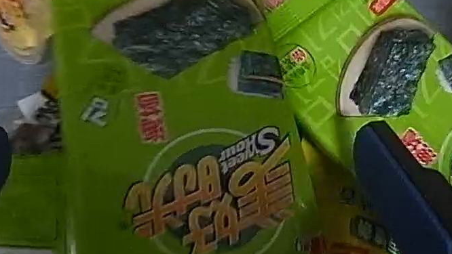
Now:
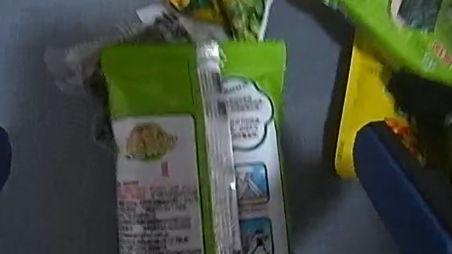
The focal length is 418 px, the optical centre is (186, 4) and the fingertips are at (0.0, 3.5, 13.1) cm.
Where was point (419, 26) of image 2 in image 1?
[387, 106]
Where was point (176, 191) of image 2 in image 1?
out of view
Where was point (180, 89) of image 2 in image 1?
[41, 216]
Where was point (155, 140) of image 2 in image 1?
out of view
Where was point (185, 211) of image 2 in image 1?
out of view
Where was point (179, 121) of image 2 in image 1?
out of view
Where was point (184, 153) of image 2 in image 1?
out of view
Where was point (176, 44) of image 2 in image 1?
[48, 152]
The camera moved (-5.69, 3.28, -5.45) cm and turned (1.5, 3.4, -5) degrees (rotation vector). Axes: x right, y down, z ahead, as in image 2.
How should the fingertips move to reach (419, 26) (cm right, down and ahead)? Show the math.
Same point in image 1: (387, 106)
Lens distortion: large, but it has little effect on this depth
Without the rotation = (387, 106) rotated by (-1.5, -3.4, 5) degrees = (349, 131)
Shift in y = 131 - 26 = 105 px
Pixels from centre = 131 - 4 = 127 px
Depth = (focal length * move down - pixels from centre * move ahead) / shift = (418 * 3.28 - 127 * (-5.45)) / 105 = (1371.04 - (-692.15)) / 105 = 2063.19 / 105 = 19.6 cm
Right of the camera: about 12.3 cm
Down from the camera: about 1.1 cm
Offset = (right, down, depth) - fingertips = (12.3, 1.1, 19.6) - (0.0, 3.5, 13.1) = (12.3, -2.4, 6.5) cm
Between the fingers? no
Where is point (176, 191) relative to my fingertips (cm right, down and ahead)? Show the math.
Same point in image 1: out of view, so can't triangulate
Depth by eye: about 14.4 cm
Right of the camera: about -0.4 cm
Down from the camera: about 6.9 cm
Offset = (right, down, depth) - fingertips = (-0.4, 6.9, 14.4) - (0.0, 3.5, 13.1) = (-0.4, 3.4, 1.3) cm
Between the fingers? no
